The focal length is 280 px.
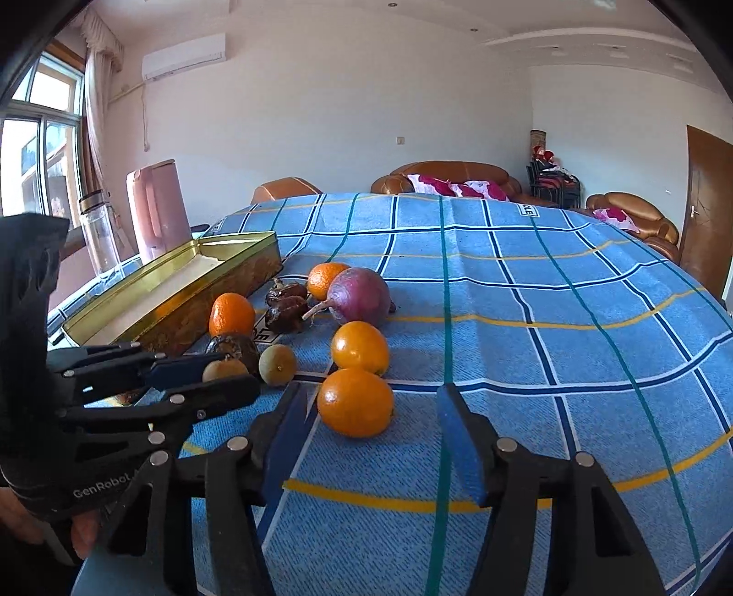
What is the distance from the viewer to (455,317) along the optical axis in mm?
235

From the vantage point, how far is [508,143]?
3.106m

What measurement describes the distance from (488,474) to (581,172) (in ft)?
14.706

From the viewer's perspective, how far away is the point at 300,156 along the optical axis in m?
2.285

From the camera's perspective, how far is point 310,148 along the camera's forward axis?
2284 millimetres

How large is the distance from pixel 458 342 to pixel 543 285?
0.156 meters

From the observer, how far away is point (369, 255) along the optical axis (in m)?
0.383

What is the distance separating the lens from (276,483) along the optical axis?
0.233ft

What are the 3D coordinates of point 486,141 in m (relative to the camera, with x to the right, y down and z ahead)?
(1.541, -2.295, 2.960)

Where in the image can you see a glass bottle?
(98, 229)

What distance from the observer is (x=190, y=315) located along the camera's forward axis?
227 mm

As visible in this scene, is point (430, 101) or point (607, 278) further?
point (430, 101)

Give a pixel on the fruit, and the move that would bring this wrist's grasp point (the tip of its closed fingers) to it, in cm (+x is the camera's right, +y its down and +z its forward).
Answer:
[225, 369], offset (-7.9, -0.8, 0.6)

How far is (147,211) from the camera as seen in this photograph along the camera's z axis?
37.4 cm

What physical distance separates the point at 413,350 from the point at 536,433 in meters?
0.106

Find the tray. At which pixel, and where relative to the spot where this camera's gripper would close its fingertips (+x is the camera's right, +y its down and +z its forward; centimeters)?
[238, 239], offset (-19.8, -15.1, 25.0)

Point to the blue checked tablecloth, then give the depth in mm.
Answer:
[526,293], 264 mm

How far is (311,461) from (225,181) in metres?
2.667

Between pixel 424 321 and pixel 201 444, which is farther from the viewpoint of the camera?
pixel 424 321

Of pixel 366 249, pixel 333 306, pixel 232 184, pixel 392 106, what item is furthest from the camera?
pixel 392 106

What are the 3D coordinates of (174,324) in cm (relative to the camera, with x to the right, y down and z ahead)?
(-17.5, 0.8, 20.9)

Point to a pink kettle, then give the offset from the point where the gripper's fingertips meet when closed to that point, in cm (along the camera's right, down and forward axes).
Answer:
(155, 206), offset (-43.2, -25.6, 28.3)
